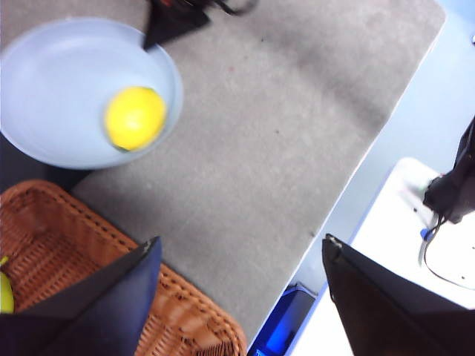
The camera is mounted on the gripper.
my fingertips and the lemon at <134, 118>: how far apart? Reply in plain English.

About 0.331 m from the lemon at <134, 118>.

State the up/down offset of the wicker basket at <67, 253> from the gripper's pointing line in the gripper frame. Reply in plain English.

Just 0.140 m down.

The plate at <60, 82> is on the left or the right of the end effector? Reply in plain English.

Going by the photo, left.

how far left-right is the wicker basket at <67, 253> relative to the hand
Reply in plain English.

0.196 m to the left or so.

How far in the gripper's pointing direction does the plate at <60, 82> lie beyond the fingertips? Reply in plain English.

0.370 m from the fingertips.

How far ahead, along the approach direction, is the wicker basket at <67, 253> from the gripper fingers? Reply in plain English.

0.211 m.

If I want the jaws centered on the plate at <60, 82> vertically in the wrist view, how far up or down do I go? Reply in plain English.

Jog 0.032 m up.

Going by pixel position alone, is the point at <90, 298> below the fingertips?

Yes.

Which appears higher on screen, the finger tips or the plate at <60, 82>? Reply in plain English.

The plate at <60, 82> is higher in the frame.

